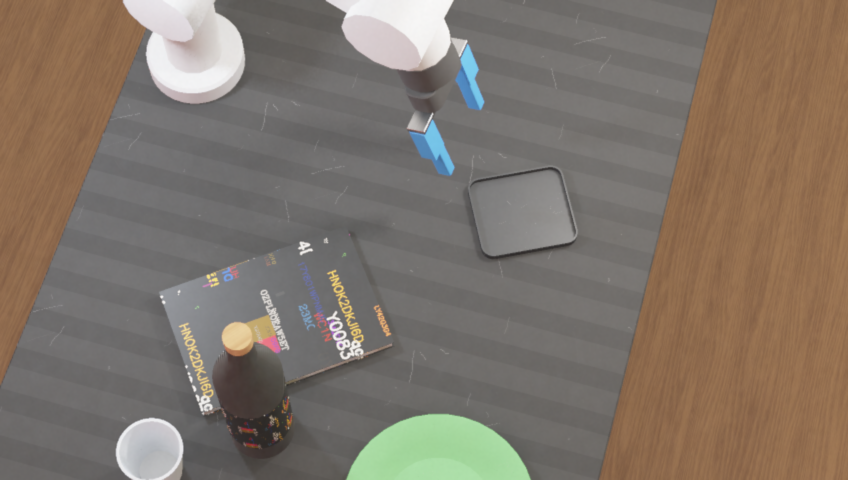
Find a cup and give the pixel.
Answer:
(151,451)

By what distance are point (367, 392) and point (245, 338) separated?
32.5 cm

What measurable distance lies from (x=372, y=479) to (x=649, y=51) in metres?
0.68

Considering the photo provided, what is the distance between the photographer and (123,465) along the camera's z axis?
6.092 feet

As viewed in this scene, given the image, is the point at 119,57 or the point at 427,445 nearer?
the point at 427,445

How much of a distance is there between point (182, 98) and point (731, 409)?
110.5 centimetres

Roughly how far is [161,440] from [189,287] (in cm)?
20.0

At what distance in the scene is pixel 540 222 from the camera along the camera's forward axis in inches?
81.07

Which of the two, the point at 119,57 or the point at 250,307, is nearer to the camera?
the point at 250,307

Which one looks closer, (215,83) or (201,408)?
(201,408)

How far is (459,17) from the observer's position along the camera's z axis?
2184 millimetres

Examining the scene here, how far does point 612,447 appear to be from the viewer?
2.69 meters

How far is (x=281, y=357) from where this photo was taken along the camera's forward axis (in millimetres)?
1974

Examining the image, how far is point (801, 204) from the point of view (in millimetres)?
2867

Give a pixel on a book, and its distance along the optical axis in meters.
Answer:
[282,311], 1.998 meters

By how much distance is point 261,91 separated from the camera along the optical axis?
2.14m

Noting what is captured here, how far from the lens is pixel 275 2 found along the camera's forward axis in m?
2.19

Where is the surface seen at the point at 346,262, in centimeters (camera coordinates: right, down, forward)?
(-9.4, 2.7, 202.4)

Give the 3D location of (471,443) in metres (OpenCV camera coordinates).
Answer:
(0.055, 0.236, 1.932)
